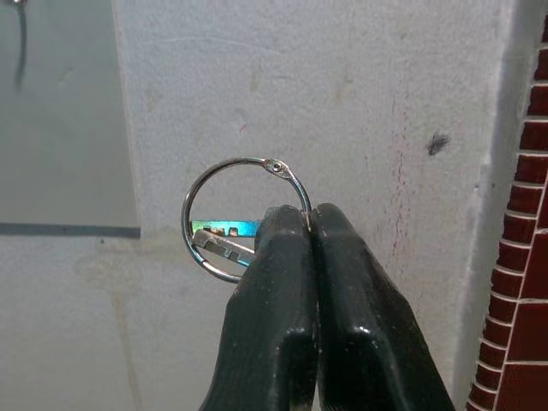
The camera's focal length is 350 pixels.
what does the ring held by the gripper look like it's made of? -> shiny metal
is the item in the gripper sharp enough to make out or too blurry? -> reasonably sharp
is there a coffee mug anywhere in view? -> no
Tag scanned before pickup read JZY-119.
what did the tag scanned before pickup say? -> JZY-119
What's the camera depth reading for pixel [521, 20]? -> ~20.9 cm
